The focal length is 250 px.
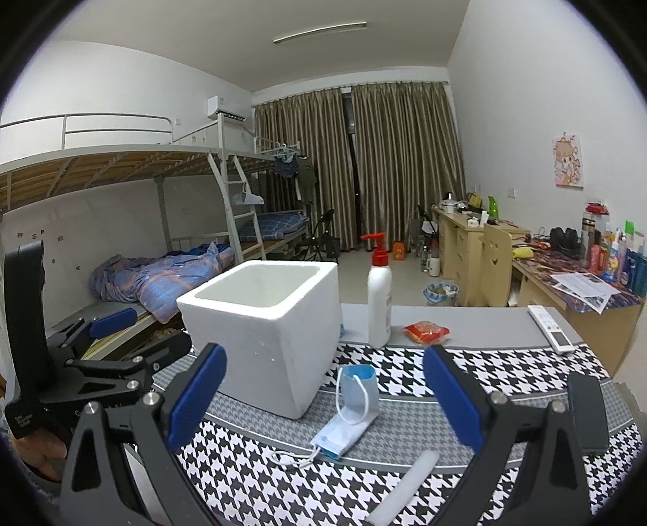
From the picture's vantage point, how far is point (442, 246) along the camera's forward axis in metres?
2.493

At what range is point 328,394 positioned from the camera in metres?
0.326

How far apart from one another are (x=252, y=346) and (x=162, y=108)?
3.158 meters

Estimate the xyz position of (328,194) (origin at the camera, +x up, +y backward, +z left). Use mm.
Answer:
(1285, -3766, -68)

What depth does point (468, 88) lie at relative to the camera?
1.966 meters

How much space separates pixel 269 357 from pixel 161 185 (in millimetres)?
2762

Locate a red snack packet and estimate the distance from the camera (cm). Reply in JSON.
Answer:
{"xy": [427, 332], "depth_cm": 40.4}

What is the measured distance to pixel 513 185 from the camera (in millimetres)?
1569

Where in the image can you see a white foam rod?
(404,490)

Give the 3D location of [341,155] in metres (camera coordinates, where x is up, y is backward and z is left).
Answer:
(1.847, -3.513, -0.272)

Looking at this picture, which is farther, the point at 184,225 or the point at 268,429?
the point at 184,225

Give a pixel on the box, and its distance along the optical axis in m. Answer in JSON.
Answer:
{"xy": [267, 332], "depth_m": 0.236}

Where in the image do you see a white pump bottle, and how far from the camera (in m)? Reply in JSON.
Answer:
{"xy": [379, 300], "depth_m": 0.386}

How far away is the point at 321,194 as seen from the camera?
3797 mm

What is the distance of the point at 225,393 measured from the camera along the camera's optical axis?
326 mm

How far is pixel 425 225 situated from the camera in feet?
9.661

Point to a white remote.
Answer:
[550, 324]

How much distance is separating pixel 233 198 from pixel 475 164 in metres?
2.851

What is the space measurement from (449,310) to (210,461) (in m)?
0.533

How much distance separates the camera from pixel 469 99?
2080 mm

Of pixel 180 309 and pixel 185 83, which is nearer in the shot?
pixel 180 309

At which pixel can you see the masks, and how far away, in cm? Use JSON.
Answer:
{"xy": [344, 425], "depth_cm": 25.6}

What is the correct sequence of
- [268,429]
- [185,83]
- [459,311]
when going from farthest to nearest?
[185,83] > [459,311] > [268,429]
